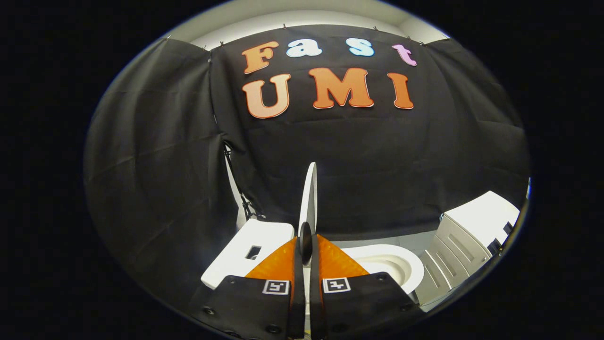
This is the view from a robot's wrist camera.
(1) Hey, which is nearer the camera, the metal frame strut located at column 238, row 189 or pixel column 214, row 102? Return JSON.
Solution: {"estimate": "pixel column 214, row 102"}
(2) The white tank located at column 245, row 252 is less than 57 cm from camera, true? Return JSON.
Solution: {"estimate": true}
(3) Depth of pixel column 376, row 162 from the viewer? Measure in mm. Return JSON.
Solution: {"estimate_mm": 1042}
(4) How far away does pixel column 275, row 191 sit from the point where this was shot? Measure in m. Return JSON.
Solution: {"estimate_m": 1.305}
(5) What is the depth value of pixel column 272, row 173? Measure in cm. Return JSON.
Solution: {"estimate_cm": 122.3}
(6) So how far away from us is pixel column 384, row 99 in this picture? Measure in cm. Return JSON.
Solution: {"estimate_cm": 86.0}
